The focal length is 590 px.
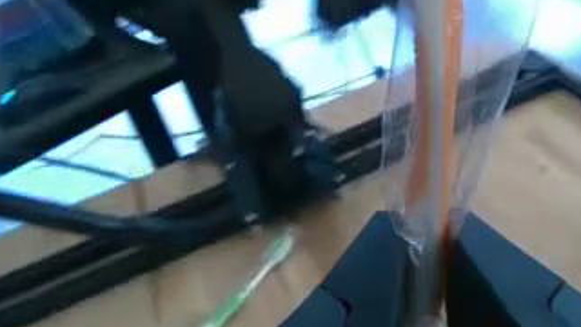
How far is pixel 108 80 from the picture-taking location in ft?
3.10

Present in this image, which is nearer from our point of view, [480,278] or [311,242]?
[480,278]

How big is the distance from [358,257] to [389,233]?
0.035ft

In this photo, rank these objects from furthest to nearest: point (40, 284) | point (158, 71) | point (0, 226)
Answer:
point (158, 71) > point (0, 226) > point (40, 284)

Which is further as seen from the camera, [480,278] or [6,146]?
[6,146]

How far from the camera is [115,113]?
0.94 m

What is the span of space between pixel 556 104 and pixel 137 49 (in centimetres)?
66.3

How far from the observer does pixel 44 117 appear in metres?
0.90

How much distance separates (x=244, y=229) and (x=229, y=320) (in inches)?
4.86

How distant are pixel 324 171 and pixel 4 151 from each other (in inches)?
18.51

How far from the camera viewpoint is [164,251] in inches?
26.27

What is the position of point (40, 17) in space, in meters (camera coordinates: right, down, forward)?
(-0.473, -0.283, 1.186)

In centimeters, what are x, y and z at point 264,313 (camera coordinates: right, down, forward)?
(-2.2, 14.1, 57.2)

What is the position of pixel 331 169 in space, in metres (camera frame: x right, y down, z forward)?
(0.049, 0.007, 0.673)

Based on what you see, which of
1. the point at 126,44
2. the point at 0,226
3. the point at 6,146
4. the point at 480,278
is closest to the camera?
the point at 480,278

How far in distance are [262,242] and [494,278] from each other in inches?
22.95

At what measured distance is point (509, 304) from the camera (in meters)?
0.07

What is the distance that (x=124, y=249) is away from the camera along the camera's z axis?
0.68m

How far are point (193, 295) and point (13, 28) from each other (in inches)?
31.83

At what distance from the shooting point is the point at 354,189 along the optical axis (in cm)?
67.4

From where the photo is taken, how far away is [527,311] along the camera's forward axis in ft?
0.21

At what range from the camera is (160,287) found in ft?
2.10

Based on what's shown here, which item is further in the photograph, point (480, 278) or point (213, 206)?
point (213, 206)
